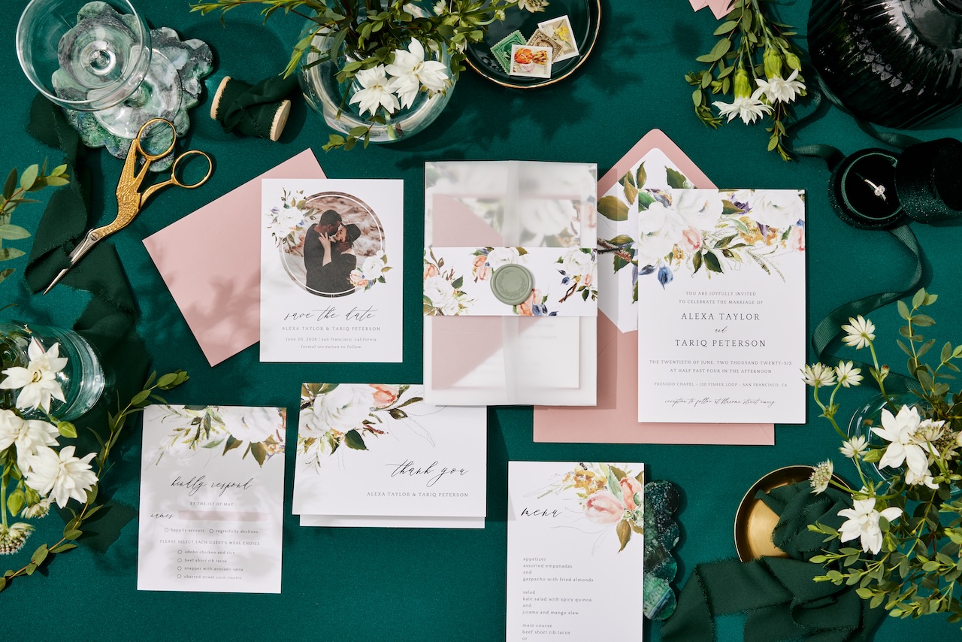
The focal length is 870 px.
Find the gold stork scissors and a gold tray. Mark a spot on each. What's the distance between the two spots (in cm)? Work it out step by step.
Gold stork scissors: at (134, 189), depth ≈ 66.3 cm
Gold tray: at (763, 516), depth ≈ 66.6 cm
Gap across the image ≈ 54.4 cm
Depth gap = 66.6 − 66.3 = 0.3 cm
Total distance = √(gap across the image² + depth gap²) = √(54.4² + 0.3²) = 54.4 cm
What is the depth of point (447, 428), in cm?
66.5
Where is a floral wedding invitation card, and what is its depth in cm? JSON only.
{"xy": [721, 306], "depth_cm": 66.5}
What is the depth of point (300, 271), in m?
0.666
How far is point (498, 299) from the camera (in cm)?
64.6
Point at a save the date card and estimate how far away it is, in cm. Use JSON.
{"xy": [332, 270], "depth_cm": 66.6}
